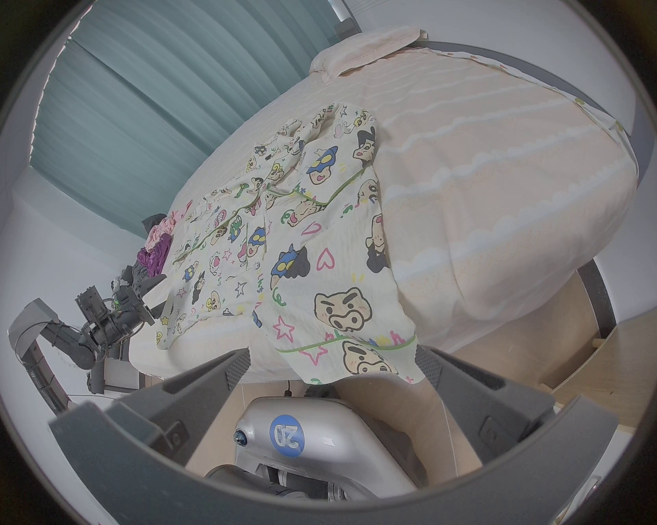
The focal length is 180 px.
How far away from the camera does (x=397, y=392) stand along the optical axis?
419 millimetres

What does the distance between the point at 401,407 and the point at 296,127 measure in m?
0.801

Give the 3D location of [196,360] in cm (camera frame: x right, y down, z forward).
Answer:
(-23.9, 17.7, 25.2)

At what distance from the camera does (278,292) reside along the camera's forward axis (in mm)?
183

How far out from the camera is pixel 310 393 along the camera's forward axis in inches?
16.24

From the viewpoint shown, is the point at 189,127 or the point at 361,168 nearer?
the point at 361,168

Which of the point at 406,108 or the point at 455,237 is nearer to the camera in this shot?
the point at 455,237

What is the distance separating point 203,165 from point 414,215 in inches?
58.18

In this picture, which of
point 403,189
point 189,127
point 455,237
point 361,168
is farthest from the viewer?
point 189,127

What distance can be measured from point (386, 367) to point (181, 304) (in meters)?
0.416

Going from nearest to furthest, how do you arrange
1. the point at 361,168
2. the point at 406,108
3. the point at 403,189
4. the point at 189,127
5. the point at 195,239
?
the point at 403,189, the point at 361,168, the point at 406,108, the point at 195,239, the point at 189,127

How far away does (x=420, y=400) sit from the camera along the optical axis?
381 mm

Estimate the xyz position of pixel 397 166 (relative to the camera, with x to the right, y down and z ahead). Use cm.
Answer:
(8.1, -11.1, 18.2)

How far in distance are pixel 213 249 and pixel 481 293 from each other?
412mm

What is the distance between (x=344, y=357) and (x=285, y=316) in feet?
0.223

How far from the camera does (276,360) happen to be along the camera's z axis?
18.2 cm

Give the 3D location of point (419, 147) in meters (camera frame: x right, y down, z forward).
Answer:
(0.112, -0.141, 0.179)

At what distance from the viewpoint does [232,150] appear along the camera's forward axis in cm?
65.0

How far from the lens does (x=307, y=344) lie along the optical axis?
5.99 inches

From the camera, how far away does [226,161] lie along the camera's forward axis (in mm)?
606

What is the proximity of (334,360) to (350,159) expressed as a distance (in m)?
0.216

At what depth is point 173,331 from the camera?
30.9cm

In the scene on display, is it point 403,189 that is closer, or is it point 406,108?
point 403,189
